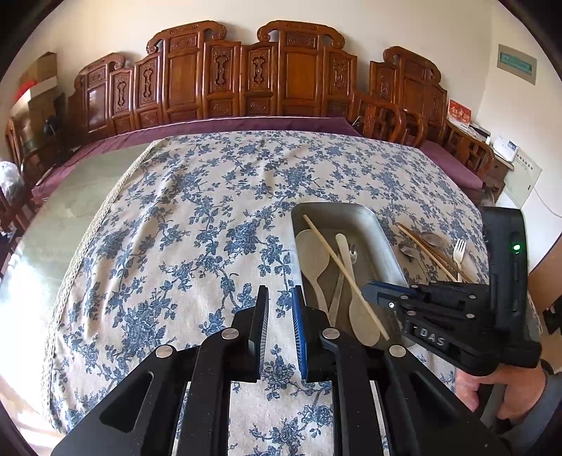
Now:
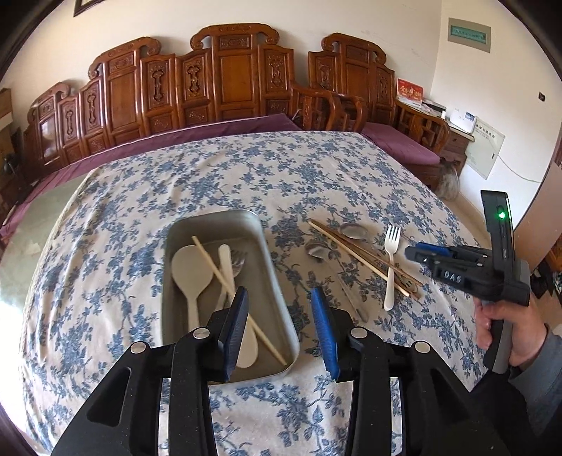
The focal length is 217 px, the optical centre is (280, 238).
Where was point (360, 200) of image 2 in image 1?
[432, 213]
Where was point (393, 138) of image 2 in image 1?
[442, 157]
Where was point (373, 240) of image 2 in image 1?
[445, 249]
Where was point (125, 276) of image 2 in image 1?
[222, 252]
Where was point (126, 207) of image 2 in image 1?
[210, 181]
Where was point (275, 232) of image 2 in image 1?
hidden
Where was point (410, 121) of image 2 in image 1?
[457, 142]
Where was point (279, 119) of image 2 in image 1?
[340, 123]
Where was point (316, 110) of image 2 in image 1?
[380, 120]
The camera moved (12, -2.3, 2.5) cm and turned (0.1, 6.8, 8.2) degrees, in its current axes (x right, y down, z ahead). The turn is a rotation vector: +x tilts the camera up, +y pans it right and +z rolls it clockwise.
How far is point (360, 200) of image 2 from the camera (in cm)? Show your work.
In image 1: (432, 213)
Lens distortion: too large to triangulate
Estimated depth ≈ 40.9 cm
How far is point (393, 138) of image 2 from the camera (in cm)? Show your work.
In image 1: (442, 157)
Lens distortion: too large to triangulate
Estimated depth ≈ 101.4 cm
